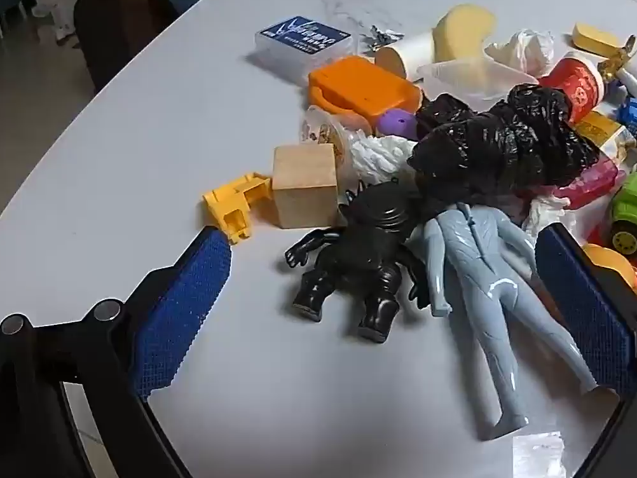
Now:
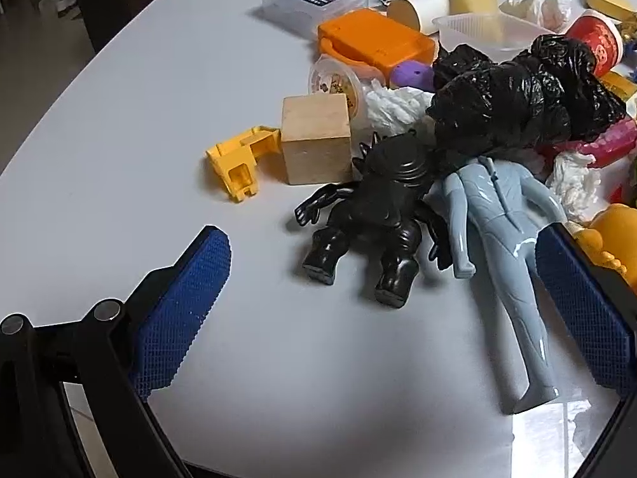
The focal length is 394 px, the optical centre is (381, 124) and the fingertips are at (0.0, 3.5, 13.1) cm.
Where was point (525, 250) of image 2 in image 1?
[499, 290]
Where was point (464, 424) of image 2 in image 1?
[443, 449]
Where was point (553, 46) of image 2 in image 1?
[528, 96]
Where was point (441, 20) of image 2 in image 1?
[425, 68]
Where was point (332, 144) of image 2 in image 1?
[319, 192]
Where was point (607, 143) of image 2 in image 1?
[584, 185]
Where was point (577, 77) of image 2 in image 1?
[550, 126]
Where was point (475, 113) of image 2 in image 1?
[451, 164]
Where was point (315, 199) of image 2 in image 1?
[304, 243]
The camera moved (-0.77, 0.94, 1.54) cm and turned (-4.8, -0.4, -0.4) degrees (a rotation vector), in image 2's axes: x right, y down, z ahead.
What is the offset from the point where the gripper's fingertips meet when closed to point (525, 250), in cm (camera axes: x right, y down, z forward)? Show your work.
In image 1: (499, 290)
Lens distortion: significant, but it mostly cancels in the depth
With the camera's turn undone = (499, 290) rotated by (4.8, 0.4, 0.4) degrees = (497, 253)
Shift in x = 497 - 525 = -28 px
Pixels from centre = 497 - 381 = 116 px
Depth = (focal length × move right - pixels from centre × move ahead) / shift = (394 × (-0.77) - 116 × 1.54) / (-28) = (-303.38 - 178.64) / (-28) = -482.02 / (-28) = 17.2 cm
Right of the camera ≈ 6.9 cm
Down from the camera ≈ 6.0 cm
From the fingertips = (right, down, depth) - fingertips = (6.9, 6.0, 17.2) - (0.0, 3.5, 13.1) = (6.9, 2.5, 4.1) cm
Would the fingertips close on that exact spot? no
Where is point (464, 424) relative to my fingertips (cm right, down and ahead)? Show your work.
In image 1: (443, 449)
Lens distortion: too large to triangulate
Depth ≈ 13.8 cm
Right of the camera ≈ 3.8 cm
Down from the camera ≈ 13.7 cm
From the fingertips = (right, down, depth) - fingertips = (3.8, 13.7, 13.8) - (0.0, 3.5, 13.1) = (3.8, 10.2, 0.7) cm
Would the fingertips close on that exact spot? no
